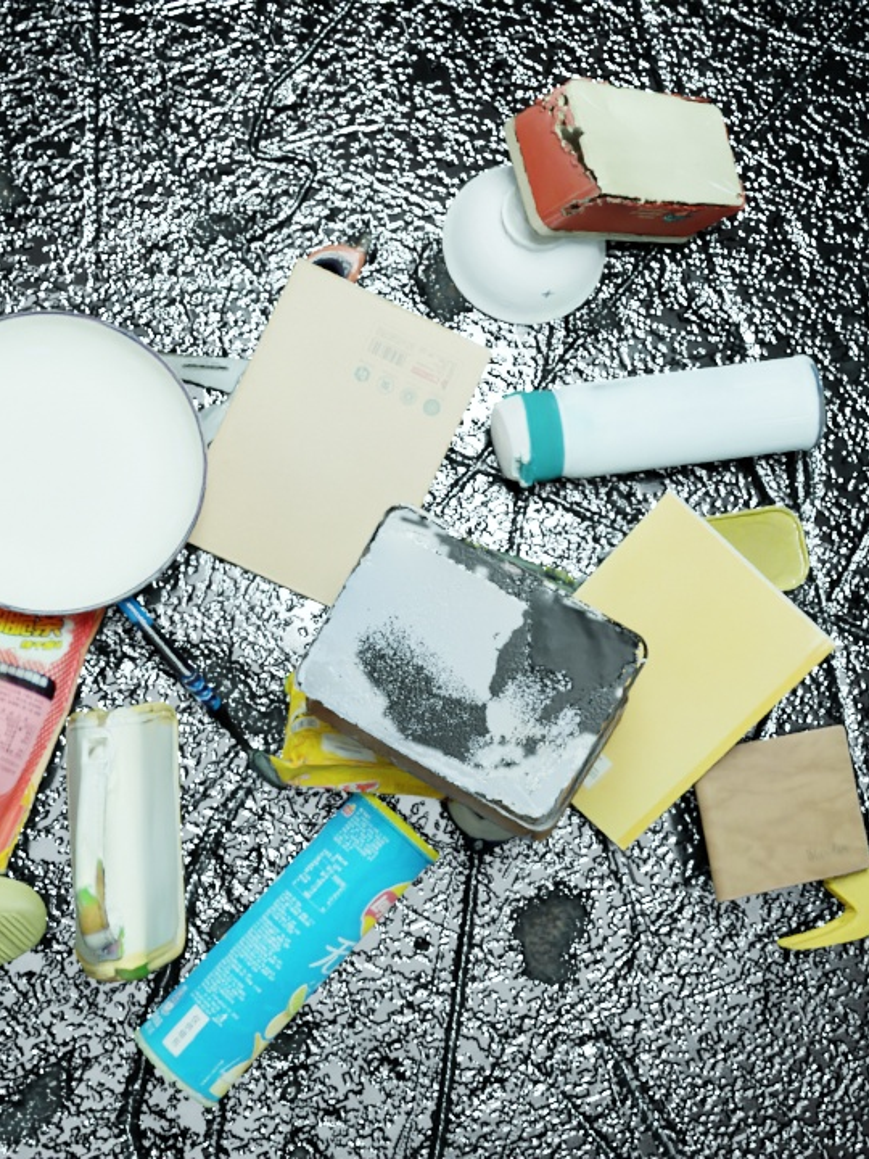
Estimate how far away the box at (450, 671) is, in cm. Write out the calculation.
Edge pixels: (339, 590), (604, 746)
Actual span across the view: about 18.9 cm
Apparent span = sqrt((604 - 339)^2 + (746 - 590)^2) = 308 px
Focal length: about 1480 px
Depth = focal length * actual span / apparent span = 1480 * 18.9 / 308 = 90.8 cm
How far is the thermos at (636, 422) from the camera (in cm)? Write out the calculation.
Edge pixels: (490, 441), (822, 398)
Actual span across the view: about 23.2 cm
Apparent span = sqrt((822 - 490)^2 + (441 - 398)^2) = 335 px
Depth = focal length * actual span / apparent span = 1480 * 23.2 / 335 = 102.5 cm
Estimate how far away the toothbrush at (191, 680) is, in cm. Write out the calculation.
Edge pixels: (121, 599), (284, 788)
Actual span across the view: about 16.4 cm
Apparent span = sqrt((284 - 121)^2 + (788 - 599)^2) = 250 px
Depth = focal length * actual span / apparent span = 1480 * 16.4 / 250 = 97.1 cm
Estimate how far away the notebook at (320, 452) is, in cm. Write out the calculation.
Edge pixels: (399, 305), (263, 577)
Actual span across the view: about 20.7 cm
Apparent span = sqrt((399 - 263)^2 + (577 - 305)^2) = 304 px
Depth = focal length * actual span / apparent span = 1480 * 20.7 / 304 = 100.8 cm
